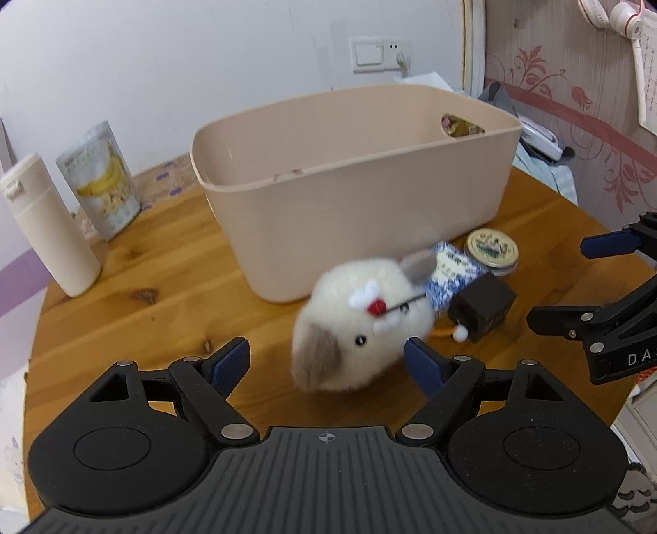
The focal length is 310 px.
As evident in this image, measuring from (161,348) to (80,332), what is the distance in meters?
0.13

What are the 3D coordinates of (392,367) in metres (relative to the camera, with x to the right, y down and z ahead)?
(0.046, 0.069, 0.202)

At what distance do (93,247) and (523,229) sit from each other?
57.7 cm

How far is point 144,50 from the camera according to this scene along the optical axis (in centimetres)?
38.9

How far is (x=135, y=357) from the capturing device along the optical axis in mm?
225

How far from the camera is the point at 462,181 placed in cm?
21.7

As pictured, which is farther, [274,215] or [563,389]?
[274,215]

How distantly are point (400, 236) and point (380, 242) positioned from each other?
1.8 centimetres

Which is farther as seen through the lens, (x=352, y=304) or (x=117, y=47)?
(x=117, y=47)

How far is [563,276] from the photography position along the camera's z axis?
23.8 centimetres

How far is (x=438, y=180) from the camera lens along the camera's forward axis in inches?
8.06

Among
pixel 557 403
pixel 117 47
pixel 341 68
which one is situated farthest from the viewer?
pixel 341 68

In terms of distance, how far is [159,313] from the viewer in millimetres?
259

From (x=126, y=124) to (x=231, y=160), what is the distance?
360mm

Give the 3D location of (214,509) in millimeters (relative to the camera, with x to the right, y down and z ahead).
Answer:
(-19, 41, 37)

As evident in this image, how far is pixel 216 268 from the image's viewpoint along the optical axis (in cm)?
29.6

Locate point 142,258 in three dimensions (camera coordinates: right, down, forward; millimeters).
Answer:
(-224, -13, 324)

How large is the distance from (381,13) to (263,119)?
20.79 inches

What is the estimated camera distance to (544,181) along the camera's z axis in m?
0.50

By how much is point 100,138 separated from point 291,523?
0.49m

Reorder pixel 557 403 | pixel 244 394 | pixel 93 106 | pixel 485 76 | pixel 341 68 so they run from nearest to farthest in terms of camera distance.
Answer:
1. pixel 557 403
2. pixel 244 394
3. pixel 93 106
4. pixel 341 68
5. pixel 485 76

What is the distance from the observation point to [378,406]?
0.18 m
